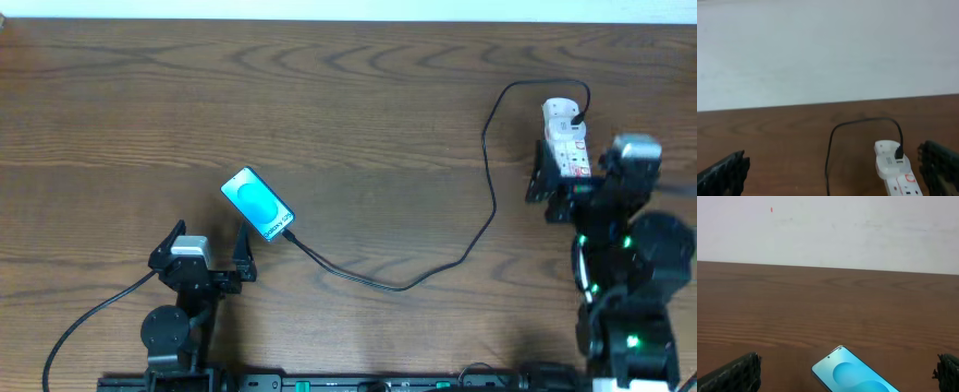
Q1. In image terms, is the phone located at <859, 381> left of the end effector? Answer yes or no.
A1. no

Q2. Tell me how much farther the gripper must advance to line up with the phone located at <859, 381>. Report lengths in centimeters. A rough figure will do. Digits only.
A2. 11

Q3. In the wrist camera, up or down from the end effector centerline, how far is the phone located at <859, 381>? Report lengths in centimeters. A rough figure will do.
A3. 15 down

